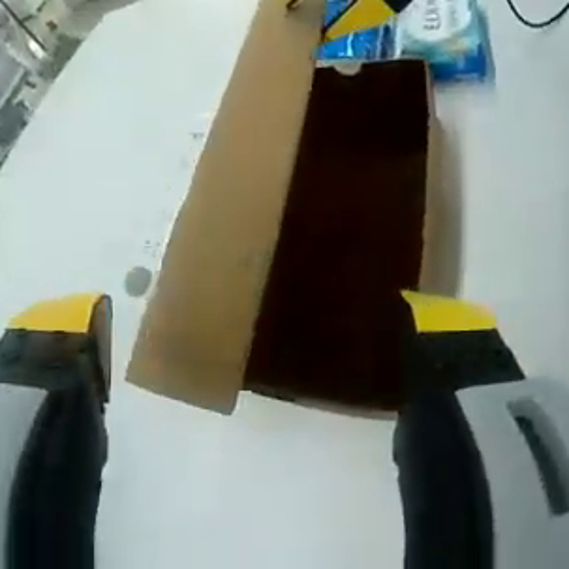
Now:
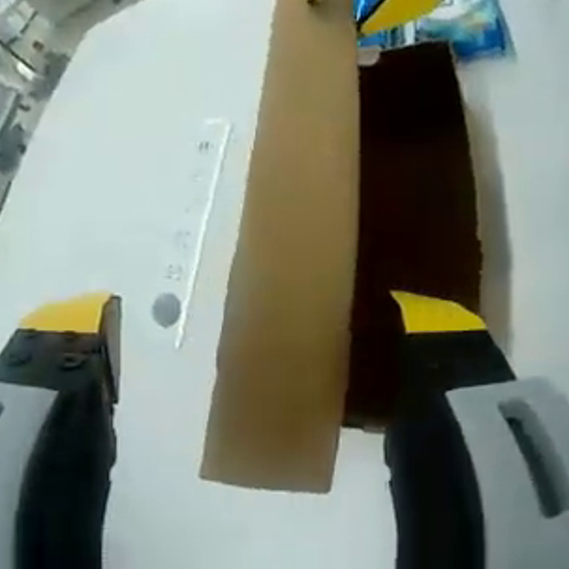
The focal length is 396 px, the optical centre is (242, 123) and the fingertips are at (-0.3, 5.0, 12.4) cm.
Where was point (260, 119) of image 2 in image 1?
[216, 121]
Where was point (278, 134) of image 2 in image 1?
[231, 136]
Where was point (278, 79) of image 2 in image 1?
[243, 82]
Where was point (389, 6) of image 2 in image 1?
[350, 15]
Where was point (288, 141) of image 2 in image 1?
[240, 144]
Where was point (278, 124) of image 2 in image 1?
[233, 127]
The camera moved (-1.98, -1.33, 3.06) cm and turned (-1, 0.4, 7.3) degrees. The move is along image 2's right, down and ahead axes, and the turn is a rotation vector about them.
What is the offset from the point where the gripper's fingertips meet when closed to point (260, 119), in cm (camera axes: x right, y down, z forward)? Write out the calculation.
Match in image 1: (216, 121)
Lens distortion: small
Corrected for the turn = (216, 121) rotated by (1, -0.4, -7.3) degrees = (213, 118)
Disparity in x = 213 - 260 = -47 px
Pixels from centre = 213 - 242 = -29 px
Depth = (focal length * move right - pixels from centre * move ahead) / disparity = (396 * (-1.98) - (-29) * 3.06) / (-47) = (-784.08 - (-88.74)) / (-47) = -695.34 / (-47) = 14.8 cm
Right of the camera = (x - centre x) * depth / focal length = (260 - 242) * 14.8 / 396 = 0.7 cm
Down from the camera = (y - centre y) * depth / focal length = (119 - 123) * 14.8 / 396 = -0.1 cm
From the fingertips = (right, down, depth) - fingertips = (0.7, -0.1, 14.8) - (-0.3, 5.0, 12.4) = (1.0, -5.1, 2.4) cm
Between the fingers? no
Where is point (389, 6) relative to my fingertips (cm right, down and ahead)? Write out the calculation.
Match in image 1: (350, 15)
Lens distortion: too large to triangulate
Depth by eye ≈ 16.5 cm
Right of the camera ≈ 6.7 cm
Down from the camera ≈ -5.3 cm
From the fingertips = (right, down, depth) - fingertips = (6.7, -5.3, 16.5) - (-0.3, 5.0, 12.4) = (7.0, -10.3, 4.1) cm
Between the fingers? no
